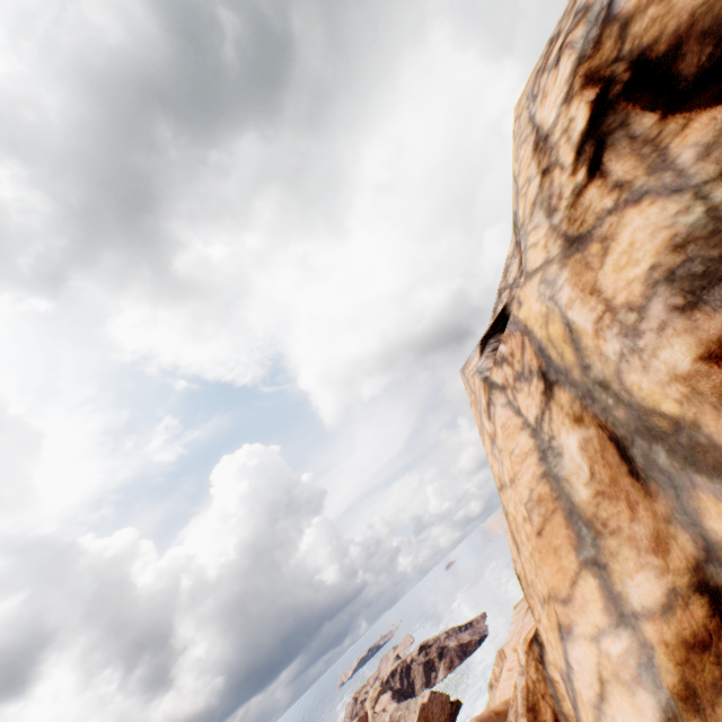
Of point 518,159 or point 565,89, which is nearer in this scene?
point 565,89

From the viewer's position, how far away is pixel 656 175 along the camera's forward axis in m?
2.55

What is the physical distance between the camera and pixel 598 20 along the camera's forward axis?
3.38 meters

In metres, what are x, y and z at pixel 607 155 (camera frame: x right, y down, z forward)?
(2.00, -1.67, 2.92)

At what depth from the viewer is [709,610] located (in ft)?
7.15

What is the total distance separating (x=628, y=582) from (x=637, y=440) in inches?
42.0

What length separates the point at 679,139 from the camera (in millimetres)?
2502

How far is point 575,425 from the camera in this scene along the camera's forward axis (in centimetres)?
329

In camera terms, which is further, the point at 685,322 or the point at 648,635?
the point at 648,635

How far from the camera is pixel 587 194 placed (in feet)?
10.1

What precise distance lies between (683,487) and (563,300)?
1.60 meters

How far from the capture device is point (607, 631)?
2.71 metres

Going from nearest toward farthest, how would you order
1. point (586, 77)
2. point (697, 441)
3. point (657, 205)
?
point (697, 441) → point (657, 205) → point (586, 77)

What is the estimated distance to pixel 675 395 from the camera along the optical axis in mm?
2141

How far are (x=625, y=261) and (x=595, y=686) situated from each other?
123 inches

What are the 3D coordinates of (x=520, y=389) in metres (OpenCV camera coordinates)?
(1.88, 0.34, 4.25)

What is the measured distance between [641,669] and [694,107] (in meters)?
3.85

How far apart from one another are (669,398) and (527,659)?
968 cm

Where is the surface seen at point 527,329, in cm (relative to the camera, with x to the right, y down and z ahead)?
(178, -33, 386)

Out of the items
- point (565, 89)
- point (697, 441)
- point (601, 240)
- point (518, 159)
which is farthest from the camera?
point (518, 159)

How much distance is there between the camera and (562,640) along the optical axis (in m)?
3.59

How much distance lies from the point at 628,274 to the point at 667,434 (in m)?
1.10

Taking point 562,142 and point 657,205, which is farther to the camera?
point 562,142
